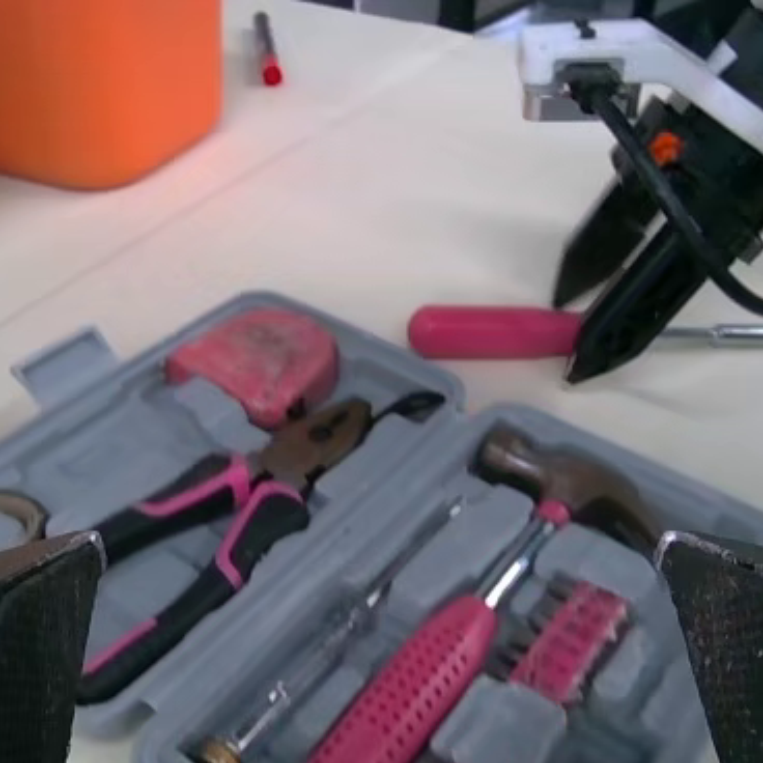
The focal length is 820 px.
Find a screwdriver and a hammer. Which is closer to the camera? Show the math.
Screwdriver: at (220, 755), depth ~ 22.0 cm
Hammer: at (571, 486), depth ~ 28.5 cm
Comparison: 22.0 < 28.5
Closer: screwdriver
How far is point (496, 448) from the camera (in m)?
0.303
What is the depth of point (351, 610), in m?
0.256
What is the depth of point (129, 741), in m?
0.233
